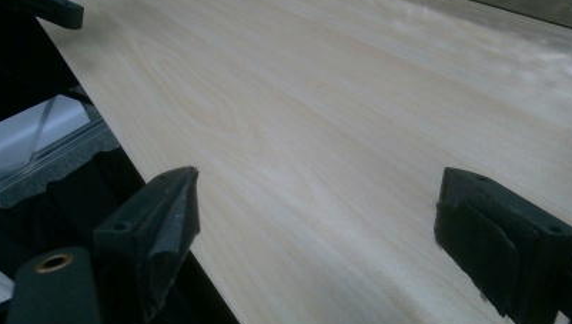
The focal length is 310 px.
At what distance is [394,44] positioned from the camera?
0.774ft

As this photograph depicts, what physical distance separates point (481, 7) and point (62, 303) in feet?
1.035

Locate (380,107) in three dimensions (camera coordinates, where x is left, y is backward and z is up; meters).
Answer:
(-0.060, -0.197, 0.035)

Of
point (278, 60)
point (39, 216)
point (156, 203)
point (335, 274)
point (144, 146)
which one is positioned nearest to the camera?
point (156, 203)

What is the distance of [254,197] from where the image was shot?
16.9 centimetres

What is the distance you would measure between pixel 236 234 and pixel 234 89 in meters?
0.119

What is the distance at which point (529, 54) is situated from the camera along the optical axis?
20.6cm

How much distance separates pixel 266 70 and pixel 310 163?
10.0 cm

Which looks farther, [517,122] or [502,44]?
[502,44]

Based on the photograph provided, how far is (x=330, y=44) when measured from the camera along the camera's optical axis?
0.249 m

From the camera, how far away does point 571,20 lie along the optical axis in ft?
0.681

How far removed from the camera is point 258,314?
0.132 m

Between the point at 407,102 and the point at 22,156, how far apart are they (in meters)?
1.486

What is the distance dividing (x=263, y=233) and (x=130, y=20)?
0.307 metres

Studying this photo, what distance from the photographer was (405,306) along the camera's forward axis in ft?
0.411

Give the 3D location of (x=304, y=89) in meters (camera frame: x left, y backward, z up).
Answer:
(-0.013, -0.220, 0.051)

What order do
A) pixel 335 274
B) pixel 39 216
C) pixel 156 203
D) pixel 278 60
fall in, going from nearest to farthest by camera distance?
pixel 156 203 → pixel 335 274 → pixel 278 60 → pixel 39 216

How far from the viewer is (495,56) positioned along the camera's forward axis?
8.29 inches

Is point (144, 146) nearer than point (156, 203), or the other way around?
point (156, 203)

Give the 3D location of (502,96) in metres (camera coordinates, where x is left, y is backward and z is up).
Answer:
(-0.133, -0.187, 0.040)

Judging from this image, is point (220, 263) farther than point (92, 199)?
No

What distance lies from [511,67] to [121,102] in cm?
28.2

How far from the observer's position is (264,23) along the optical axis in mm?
288
